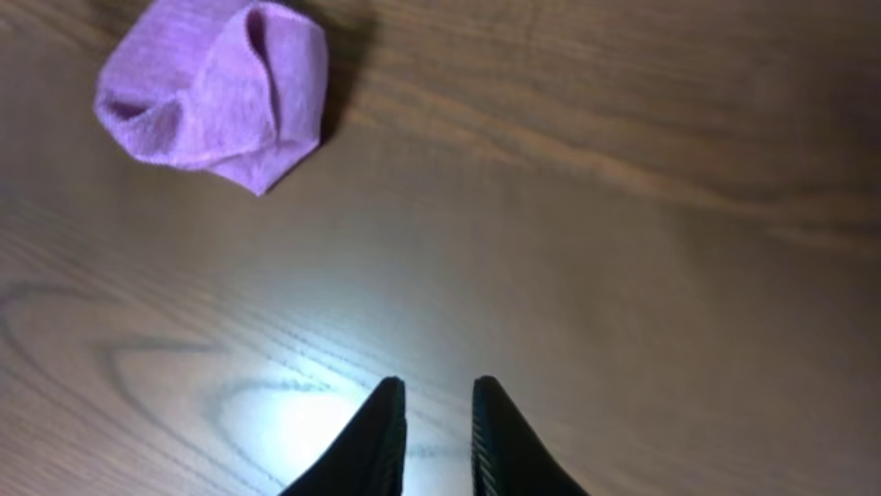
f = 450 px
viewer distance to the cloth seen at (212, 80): 27.0 centimetres
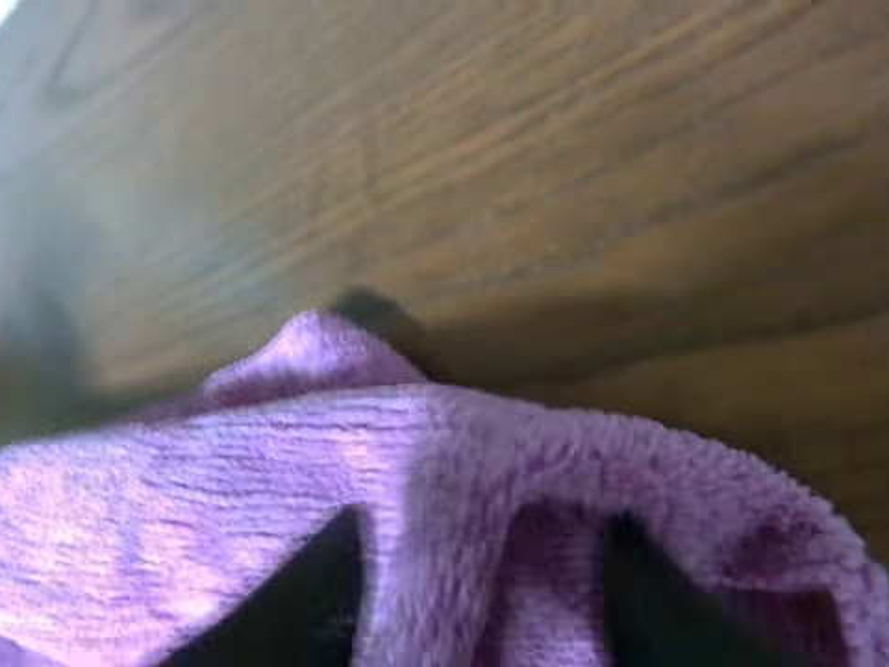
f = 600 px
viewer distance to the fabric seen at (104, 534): 17.3 centimetres
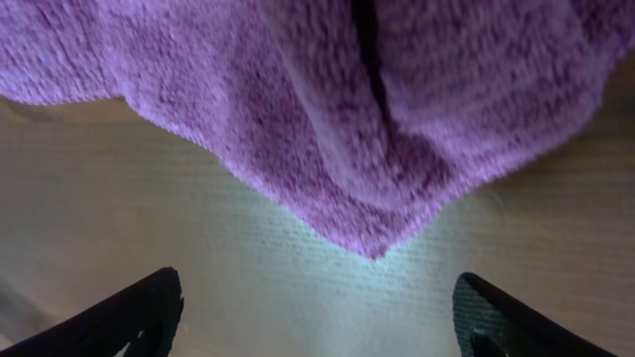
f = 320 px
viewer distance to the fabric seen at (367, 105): 6.4 centimetres
